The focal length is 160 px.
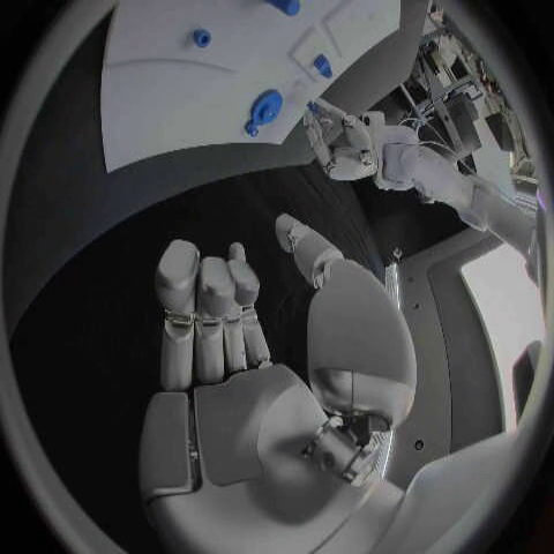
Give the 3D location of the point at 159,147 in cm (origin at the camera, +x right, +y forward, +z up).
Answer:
(-15.0, 14.5, 13.7)

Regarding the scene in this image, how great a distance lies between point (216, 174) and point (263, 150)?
0.456ft

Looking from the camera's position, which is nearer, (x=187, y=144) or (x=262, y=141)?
(x=187, y=144)

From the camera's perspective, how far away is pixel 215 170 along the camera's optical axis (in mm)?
289

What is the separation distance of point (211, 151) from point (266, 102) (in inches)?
4.65

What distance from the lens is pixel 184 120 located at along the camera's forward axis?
0.141m

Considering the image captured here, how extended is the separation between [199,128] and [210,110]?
2.8cm

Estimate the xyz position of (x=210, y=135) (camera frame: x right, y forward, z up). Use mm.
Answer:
(-99, 196, 179)

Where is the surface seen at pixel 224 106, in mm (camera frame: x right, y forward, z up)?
(-69, 164, 194)

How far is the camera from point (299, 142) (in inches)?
16.97

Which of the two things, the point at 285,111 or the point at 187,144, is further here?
the point at 285,111

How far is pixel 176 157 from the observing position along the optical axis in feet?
0.606

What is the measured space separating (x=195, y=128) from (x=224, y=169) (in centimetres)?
14.6

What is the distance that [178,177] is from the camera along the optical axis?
0.223 m

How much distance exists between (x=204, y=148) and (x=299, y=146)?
0.370 meters

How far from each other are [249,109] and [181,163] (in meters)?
0.133

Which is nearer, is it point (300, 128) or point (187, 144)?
point (187, 144)

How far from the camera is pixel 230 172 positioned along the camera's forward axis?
33.8 cm

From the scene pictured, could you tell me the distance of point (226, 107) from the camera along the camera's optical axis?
0.168 metres

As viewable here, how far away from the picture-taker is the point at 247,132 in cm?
22.9

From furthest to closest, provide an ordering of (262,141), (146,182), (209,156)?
(262,141)
(209,156)
(146,182)

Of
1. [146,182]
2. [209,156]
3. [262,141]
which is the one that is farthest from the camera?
[262,141]

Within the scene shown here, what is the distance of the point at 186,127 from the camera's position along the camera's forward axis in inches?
6.01
